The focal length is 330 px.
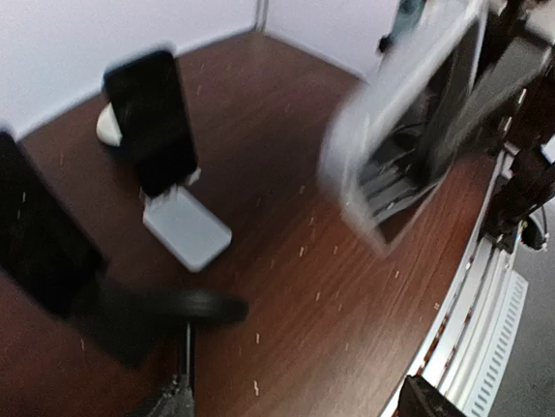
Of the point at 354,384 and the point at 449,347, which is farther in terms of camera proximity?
the point at 449,347

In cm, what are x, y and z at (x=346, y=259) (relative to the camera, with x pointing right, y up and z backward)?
(8.8, -6.5, -40.3)

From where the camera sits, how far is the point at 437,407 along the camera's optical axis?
0.213ft

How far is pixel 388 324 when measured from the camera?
354 millimetres

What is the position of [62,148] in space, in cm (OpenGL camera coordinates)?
(-36.0, 10.4, -45.9)

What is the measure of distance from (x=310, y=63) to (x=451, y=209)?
0.471 metres

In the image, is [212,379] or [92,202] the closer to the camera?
[212,379]

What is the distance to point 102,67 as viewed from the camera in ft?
1.862

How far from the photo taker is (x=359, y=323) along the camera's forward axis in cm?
35.1

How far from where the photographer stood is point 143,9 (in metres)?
0.557

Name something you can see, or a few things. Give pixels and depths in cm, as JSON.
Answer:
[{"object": "black stand", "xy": [168, 309], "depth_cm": 24.5}, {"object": "dark phone", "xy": [152, 120], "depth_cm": 27.7}, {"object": "white bowl", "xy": [105, 130], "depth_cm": 42.5}, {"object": "white stand", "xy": [188, 226], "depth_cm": 39.3}]

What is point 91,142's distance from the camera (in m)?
0.474

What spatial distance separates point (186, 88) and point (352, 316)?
508 millimetres

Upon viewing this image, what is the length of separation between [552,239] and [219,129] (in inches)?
26.50

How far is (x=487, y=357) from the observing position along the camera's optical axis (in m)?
0.332

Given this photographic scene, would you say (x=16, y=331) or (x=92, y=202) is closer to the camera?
(x=16, y=331)

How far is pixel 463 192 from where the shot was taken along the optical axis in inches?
20.63

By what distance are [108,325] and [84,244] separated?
119mm
